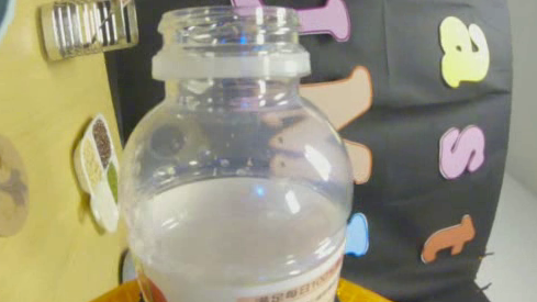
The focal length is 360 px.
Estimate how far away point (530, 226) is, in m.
1.503
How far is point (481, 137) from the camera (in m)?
1.107
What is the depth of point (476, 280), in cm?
126.8
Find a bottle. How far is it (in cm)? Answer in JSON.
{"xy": [233, 170], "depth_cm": 8.3}
